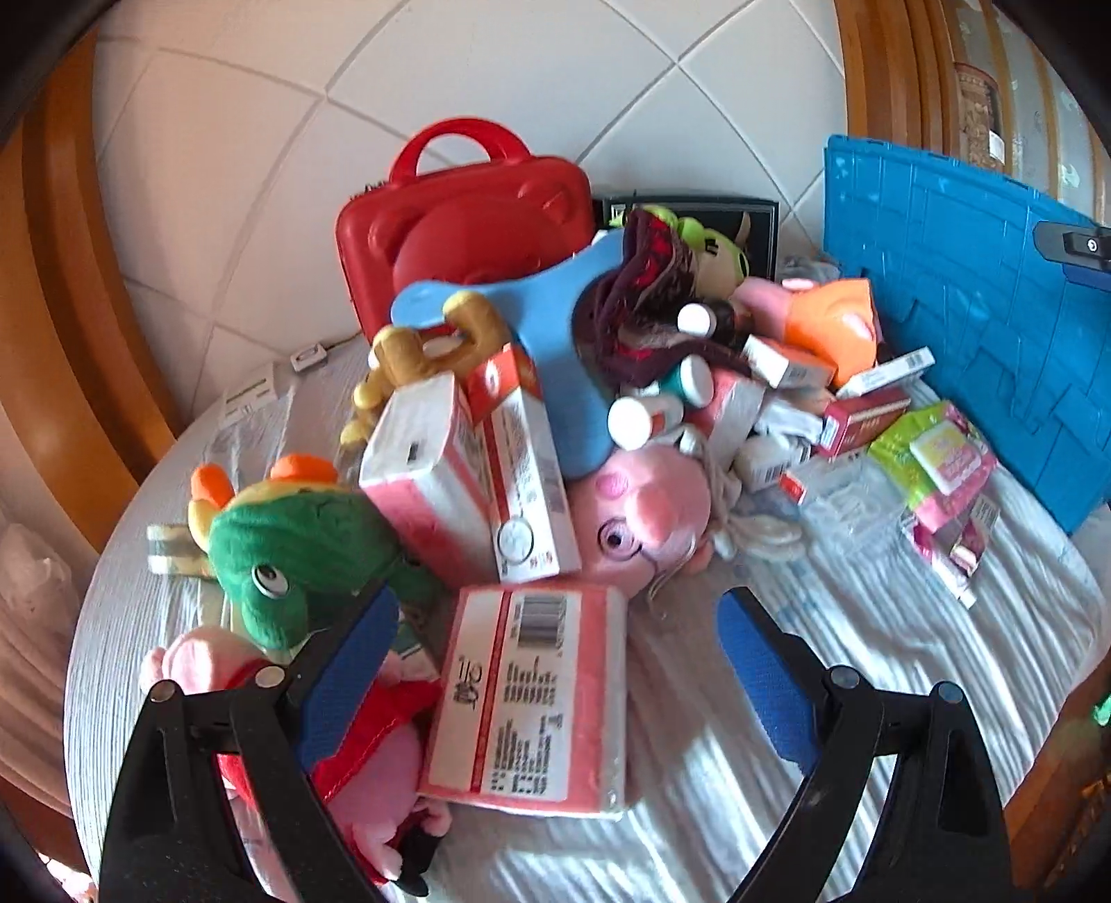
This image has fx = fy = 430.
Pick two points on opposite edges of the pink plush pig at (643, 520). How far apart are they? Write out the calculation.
Real size ~ 7.9 cm
Edge pixels: (631, 450), (654, 583)
Apparent size = sqrt((654 - 631)**2 + (583 - 450)**2) = 135 px
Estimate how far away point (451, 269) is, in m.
0.397
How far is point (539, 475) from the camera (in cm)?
22.3
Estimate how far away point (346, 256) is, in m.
0.373
